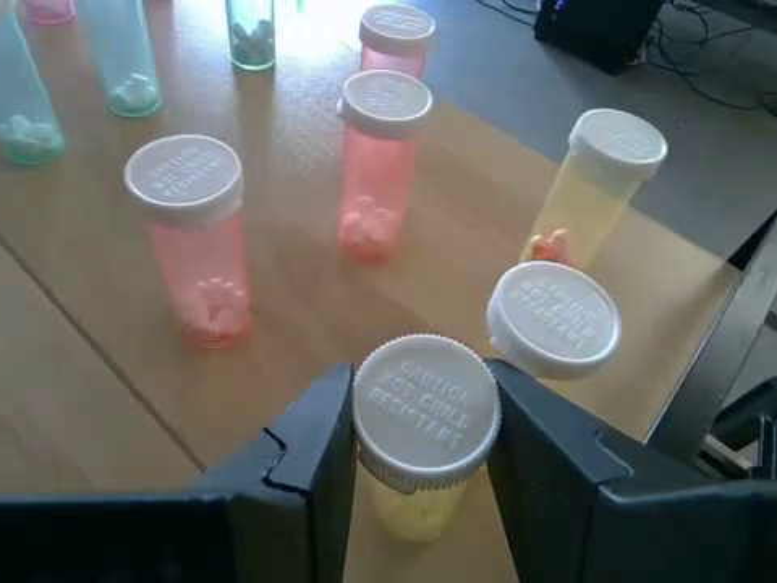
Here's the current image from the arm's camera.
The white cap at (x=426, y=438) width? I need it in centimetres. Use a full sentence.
For the white cap at (x=426, y=438), the width is 2.5 centimetres.
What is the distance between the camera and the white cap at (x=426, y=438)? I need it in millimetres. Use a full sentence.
The white cap at (x=426, y=438) lies at roughly 85 millimetres from the camera.
